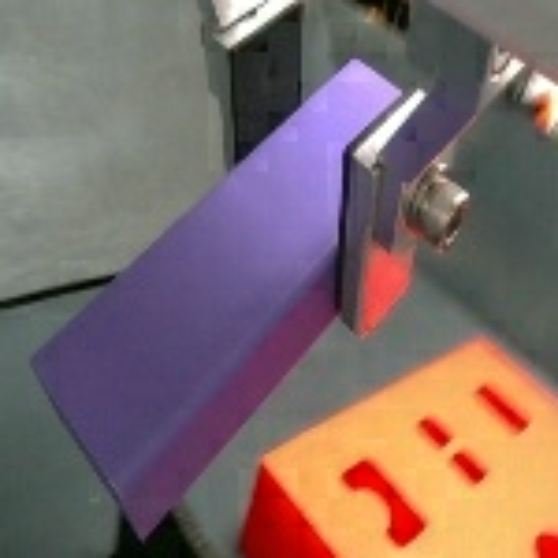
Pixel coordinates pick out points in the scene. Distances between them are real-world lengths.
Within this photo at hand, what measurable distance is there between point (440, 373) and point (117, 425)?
0.310 meters

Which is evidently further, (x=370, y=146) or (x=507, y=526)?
(x=507, y=526)

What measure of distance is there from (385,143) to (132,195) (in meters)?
0.372

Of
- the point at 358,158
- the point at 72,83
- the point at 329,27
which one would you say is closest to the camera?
the point at 358,158

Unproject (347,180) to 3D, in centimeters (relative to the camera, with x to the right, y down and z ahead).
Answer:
(1.3, -1.4, 11.3)

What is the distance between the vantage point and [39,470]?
29.8 cm

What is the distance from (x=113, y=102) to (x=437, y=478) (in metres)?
0.321

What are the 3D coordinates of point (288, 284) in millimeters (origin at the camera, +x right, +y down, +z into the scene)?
(2, 1, 121)

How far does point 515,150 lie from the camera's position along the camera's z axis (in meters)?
0.564

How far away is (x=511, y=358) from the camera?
1.771 feet

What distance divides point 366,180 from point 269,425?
11.18 inches

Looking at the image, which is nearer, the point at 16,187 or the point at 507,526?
the point at 507,526

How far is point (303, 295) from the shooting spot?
122 millimetres

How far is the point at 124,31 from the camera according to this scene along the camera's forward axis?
0.484m

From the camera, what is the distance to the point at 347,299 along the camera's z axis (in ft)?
0.427

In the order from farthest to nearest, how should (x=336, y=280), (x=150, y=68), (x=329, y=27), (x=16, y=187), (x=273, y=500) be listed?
(x=329, y=27) → (x=150, y=68) → (x=16, y=187) → (x=273, y=500) → (x=336, y=280)

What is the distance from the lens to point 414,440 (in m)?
0.325

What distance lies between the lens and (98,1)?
473 millimetres

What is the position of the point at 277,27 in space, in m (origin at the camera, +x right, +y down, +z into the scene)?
(0.000, -0.043, 0.137)

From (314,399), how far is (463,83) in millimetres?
319

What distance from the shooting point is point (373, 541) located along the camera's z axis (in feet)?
0.859

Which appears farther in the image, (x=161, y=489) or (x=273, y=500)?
(x=273, y=500)

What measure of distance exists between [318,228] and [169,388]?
42mm
